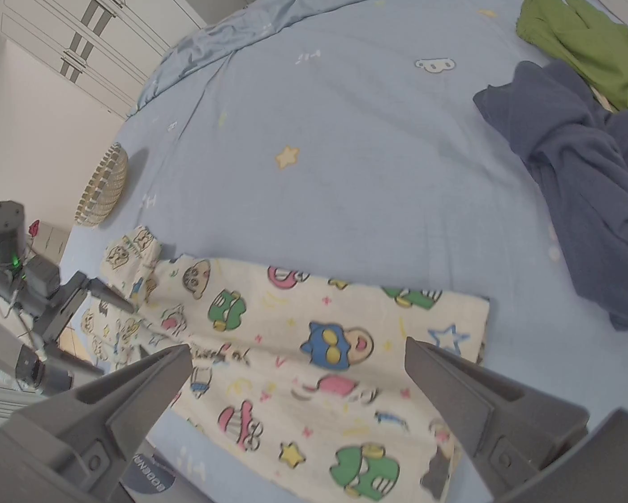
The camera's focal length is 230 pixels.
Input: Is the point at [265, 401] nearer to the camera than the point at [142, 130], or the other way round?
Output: the point at [265, 401]
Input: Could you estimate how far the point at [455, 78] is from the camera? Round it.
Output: 21 cm
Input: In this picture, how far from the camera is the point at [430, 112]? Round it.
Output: 21 cm
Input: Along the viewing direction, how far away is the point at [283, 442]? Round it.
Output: 16 cm
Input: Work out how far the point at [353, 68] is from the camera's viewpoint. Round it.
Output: 28 cm
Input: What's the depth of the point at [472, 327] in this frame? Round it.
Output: 14 cm
